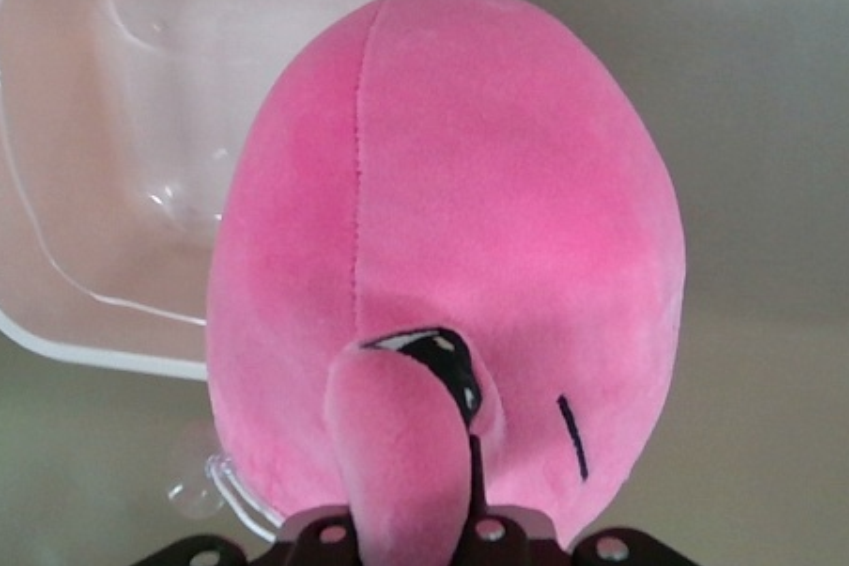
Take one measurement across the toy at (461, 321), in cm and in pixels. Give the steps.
True size ≈ 13.8 cm
Endpoints: (270, 90), (609, 500)
Size in the image = √((609 - 270)² + (500 - 90)²) = 532 px
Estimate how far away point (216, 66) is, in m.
0.480
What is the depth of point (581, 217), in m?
0.172
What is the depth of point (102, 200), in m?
0.499
